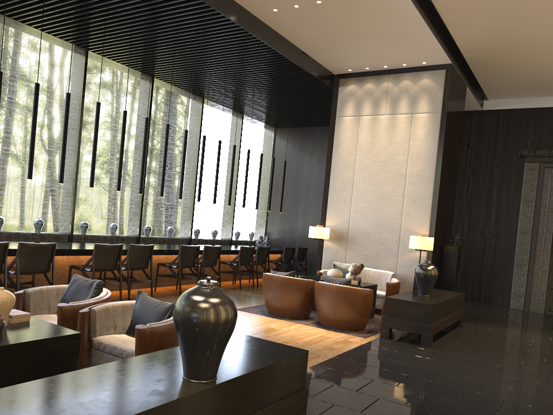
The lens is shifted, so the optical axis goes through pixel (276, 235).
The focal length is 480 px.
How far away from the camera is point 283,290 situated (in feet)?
21.4

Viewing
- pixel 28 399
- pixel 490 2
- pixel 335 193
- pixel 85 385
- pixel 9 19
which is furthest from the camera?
pixel 335 193

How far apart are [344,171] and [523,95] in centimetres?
428

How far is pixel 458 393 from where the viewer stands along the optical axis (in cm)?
409

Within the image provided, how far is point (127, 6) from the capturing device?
20.5ft

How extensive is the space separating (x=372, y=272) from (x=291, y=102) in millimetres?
4302

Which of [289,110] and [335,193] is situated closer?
[335,193]

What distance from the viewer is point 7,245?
5.32 meters

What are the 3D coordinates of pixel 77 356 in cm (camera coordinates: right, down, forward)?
(-123, 74, 295)

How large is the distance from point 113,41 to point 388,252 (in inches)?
225

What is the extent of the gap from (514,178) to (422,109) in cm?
332

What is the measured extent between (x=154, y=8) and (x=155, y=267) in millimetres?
4079

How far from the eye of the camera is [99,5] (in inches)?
246

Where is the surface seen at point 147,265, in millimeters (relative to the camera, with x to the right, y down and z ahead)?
(-1929, 445, 7161)

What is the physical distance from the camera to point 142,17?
654cm

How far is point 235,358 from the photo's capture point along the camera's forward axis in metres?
2.71

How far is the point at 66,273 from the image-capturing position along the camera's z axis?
683cm

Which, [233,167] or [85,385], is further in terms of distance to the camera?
[233,167]

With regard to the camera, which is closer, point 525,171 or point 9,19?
point 9,19

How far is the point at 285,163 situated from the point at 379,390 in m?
8.23

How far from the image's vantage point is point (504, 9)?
629 cm

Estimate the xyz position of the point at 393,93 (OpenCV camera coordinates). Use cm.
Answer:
(204, -249, 835)

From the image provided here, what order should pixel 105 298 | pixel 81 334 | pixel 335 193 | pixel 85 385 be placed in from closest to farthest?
pixel 85 385 → pixel 81 334 → pixel 105 298 → pixel 335 193
